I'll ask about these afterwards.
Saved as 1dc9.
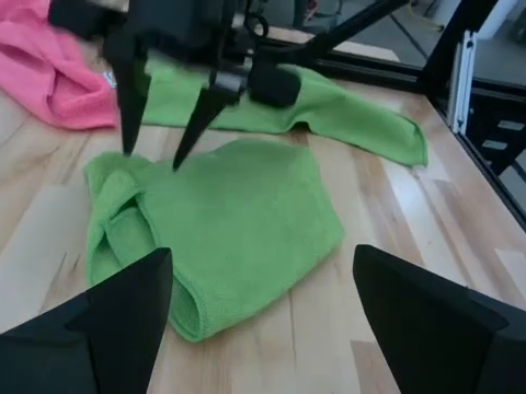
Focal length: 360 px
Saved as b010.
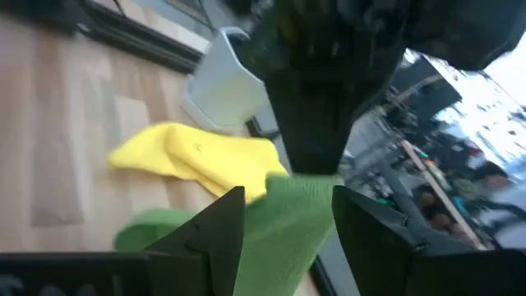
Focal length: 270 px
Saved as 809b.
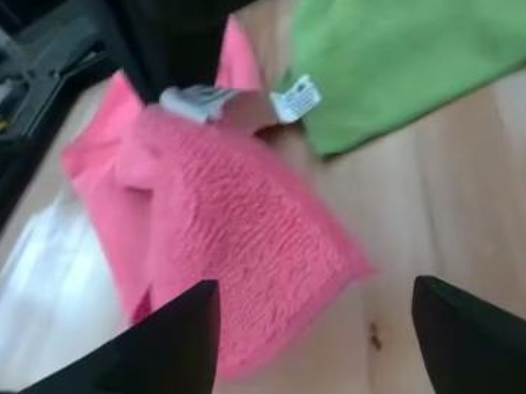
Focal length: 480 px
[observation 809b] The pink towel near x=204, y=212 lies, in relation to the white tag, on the left side of it in the image.
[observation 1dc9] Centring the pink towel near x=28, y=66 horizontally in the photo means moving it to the right.
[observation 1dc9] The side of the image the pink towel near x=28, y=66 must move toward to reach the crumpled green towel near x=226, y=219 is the right.
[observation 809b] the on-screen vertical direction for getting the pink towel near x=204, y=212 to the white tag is up
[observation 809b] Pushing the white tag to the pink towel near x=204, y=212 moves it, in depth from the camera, closer
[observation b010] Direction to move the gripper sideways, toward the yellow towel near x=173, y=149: left.
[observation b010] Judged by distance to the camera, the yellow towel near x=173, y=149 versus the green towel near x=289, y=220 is farther.
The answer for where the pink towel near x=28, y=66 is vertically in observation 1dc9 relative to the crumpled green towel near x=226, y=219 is up.
